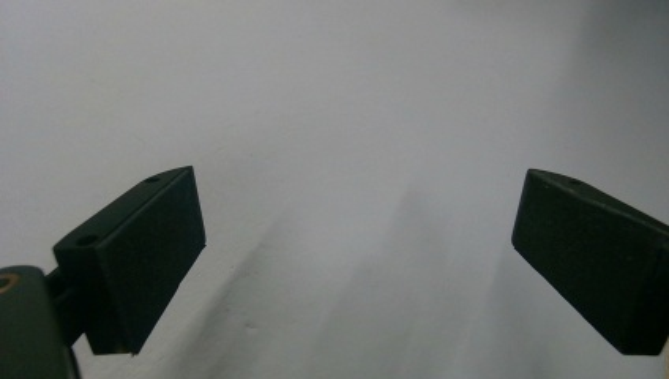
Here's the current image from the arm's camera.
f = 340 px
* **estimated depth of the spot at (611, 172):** 15.8 centimeters.
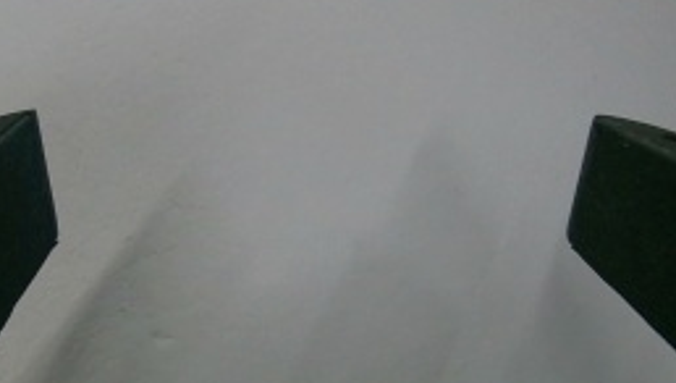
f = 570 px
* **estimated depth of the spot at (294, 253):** 12.3 centimeters.
